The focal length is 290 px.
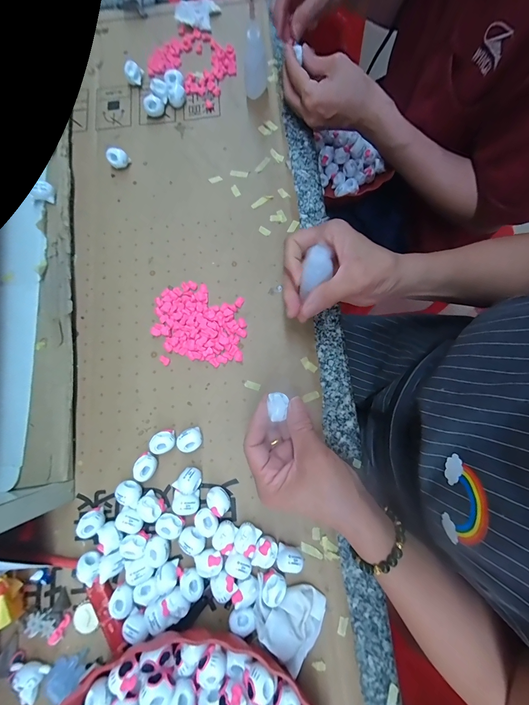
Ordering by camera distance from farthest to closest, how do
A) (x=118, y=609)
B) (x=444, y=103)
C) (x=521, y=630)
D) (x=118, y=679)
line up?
1. (x=444, y=103)
2. (x=118, y=609)
3. (x=118, y=679)
4. (x=521, y=630)

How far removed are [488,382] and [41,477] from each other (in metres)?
0.413

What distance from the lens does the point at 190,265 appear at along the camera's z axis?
0.346 meters

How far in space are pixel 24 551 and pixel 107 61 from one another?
2.020ft

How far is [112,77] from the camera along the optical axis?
406 mm

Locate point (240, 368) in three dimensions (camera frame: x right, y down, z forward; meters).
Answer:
(-0.027, 0.018, 0.320)

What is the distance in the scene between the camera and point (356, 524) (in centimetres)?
22.9

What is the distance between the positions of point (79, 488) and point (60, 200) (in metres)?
0.332

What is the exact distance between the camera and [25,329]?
12.88 inches

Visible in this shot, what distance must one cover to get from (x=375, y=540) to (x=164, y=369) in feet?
0.840

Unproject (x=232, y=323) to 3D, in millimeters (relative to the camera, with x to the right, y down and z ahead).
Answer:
(-36, -32, 323)

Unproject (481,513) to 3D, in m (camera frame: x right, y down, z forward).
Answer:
(0.152, 0.113, 0.203)

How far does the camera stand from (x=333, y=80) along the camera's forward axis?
32.9 centimetres

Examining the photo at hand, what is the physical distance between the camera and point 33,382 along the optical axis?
316 mm

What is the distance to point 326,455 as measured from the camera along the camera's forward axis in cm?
23.2

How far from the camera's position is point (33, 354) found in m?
0.321

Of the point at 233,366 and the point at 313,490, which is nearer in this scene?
the point at 313,490

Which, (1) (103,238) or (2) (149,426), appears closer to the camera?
(2) (149,426)

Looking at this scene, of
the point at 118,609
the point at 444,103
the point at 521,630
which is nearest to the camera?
the point at 521,630

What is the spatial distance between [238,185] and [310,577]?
43.9 cm

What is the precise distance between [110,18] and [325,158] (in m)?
0.379

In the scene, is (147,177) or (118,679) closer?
(118,679)

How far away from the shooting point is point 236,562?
0.880 feet
